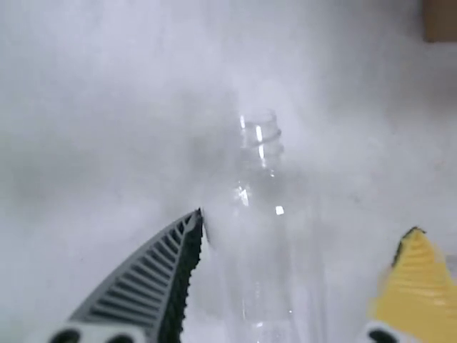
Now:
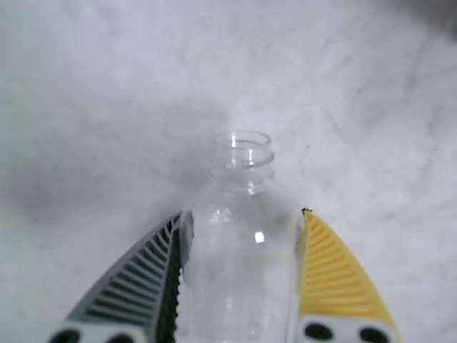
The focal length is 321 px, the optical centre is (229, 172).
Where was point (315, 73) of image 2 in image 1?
[284, 63]
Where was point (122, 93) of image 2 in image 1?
[107, 78]
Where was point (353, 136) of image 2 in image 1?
[320, 122]
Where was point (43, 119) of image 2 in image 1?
[34, 101]
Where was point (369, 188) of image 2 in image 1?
[335, 170]
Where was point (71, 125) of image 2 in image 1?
[60, 107]
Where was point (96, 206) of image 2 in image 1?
[83, 185]
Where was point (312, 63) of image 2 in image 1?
[281, 54]
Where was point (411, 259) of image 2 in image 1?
[375, 238]
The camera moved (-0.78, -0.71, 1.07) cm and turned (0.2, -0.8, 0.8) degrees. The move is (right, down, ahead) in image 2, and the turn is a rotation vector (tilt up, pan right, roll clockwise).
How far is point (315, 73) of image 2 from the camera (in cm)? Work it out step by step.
In image 1: (284, 63)
Lens distortion: small
With the camera's turn undone = (284, 63) rotated by (-0.2, 0.8, -0.8) degrees = (287, 63)
Parallax in x = 287 - 315 = -28 px
Pixels from centre = 287 - 229 = 58 px
Depth = (focal length * move right - pixels from centre * move ahead) / parallax = (321 * (-0.78) - 58 * 1.07) / (-28) = (-250.38 - 62.06) / (-28) = -312.44 / (-28) = 11.2 cm
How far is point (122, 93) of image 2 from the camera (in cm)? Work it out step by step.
In image 1: (107, 78)
Lens distortion: small
With the camera's turn undone = (107, 78) rotated by (-0.2, 0.8, -0.8) degrees = (111, 81)
Parallax in y = 81 - 93 = -12 px
Pixels from centre = 81 - 172 = -91 px
Depth = (focal length * move down - pixels from centre * move ahead) / parallax = (321 * (-0.71) - (-91) * 1.07) / (-12) = (-227.91 - (-97.37)) / (-12) = -130.54 / (-12) = 10.9 cm
